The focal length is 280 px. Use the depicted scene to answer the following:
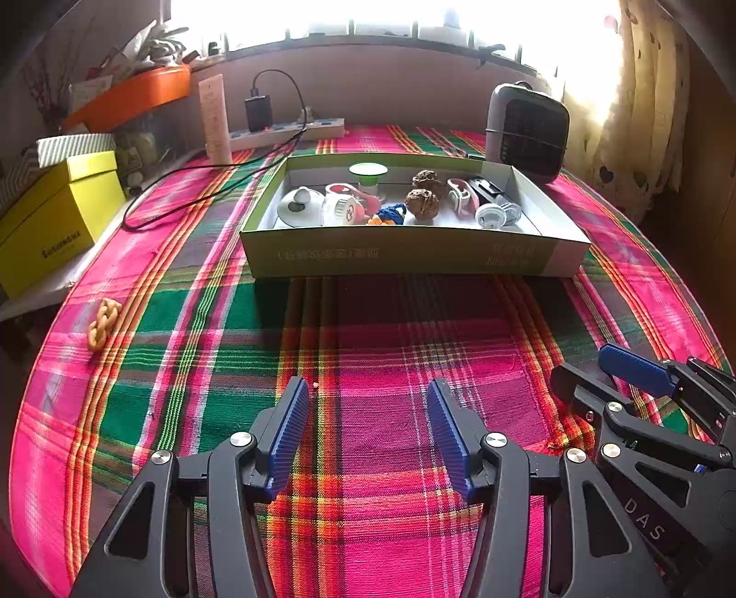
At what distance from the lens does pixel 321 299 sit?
0.542ft

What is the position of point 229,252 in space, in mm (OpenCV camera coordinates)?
(-106, -46, 196)

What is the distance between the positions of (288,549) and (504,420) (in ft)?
0.362

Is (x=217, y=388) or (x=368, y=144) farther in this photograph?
(x=368, y=144)

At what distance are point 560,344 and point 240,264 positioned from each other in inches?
8.59

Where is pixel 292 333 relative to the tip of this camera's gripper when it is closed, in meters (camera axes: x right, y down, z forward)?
(-0.040, -0.024, 0.018)

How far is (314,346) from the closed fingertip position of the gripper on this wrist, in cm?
3.5

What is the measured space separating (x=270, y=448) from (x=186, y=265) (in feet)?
0.595

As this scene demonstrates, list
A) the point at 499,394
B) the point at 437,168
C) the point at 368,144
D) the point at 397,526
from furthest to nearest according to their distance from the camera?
1. the point at 368,144
2. the point at 437,168
3. the point at 499,394
4. the point at 397,526

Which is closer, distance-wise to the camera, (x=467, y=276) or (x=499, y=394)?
(x=499, y=394)

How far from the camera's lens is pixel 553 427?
0.362 feet

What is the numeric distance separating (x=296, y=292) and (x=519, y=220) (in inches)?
8.39

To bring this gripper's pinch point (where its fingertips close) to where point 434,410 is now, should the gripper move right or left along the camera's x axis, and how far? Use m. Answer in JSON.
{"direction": "right", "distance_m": 0.026}

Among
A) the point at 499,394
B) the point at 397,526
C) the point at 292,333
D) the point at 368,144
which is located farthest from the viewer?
the point at 368,144

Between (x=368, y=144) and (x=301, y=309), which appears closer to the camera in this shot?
(x=301, y=309)

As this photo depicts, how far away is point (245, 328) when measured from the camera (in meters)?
0.150

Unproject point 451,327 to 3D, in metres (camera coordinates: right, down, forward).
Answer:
(0.046, 0.008, 0.152)

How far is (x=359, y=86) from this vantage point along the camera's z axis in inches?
18.41

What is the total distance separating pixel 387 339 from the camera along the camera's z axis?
147 mm

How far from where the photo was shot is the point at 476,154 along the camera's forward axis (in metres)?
0.390

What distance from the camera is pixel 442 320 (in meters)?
0.155

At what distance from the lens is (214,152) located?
320 millimetres

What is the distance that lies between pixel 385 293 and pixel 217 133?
1.167 ft

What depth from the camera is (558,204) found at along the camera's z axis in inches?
11.15

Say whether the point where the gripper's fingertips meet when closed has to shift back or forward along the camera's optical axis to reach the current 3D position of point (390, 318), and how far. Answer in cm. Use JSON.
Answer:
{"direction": "forward", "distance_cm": 2.6}

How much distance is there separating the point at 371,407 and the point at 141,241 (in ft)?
0.920

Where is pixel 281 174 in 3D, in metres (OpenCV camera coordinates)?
(-0.079, -0.126, 0.229)
